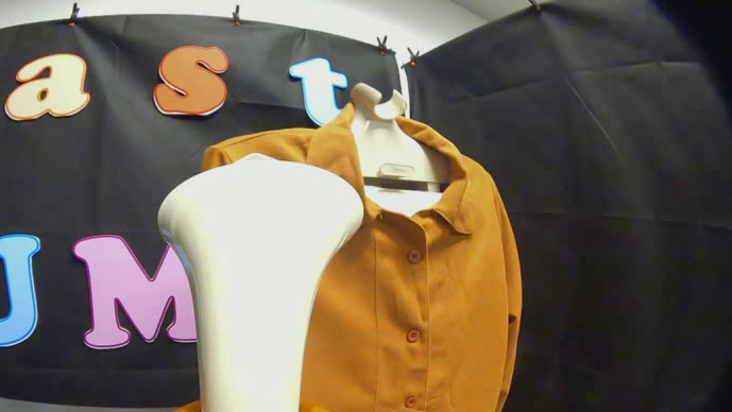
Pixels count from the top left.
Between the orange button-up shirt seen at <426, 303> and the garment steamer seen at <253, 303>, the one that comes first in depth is the garment steamer.
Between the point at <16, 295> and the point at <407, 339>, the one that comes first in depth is the point at <407, 339>.
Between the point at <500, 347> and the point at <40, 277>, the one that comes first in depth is the point at <500, 347>.
